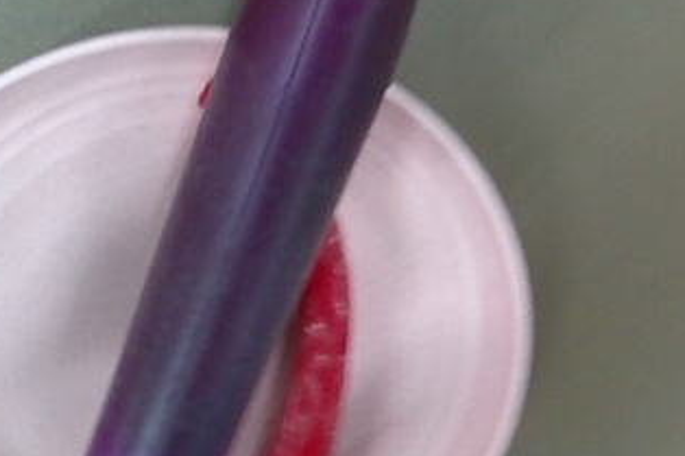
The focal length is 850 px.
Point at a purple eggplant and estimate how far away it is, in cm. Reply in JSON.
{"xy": [315, 46], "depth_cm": 19.0}
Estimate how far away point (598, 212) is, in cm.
29.8
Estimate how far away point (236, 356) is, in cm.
21.3
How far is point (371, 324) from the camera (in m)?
0.278
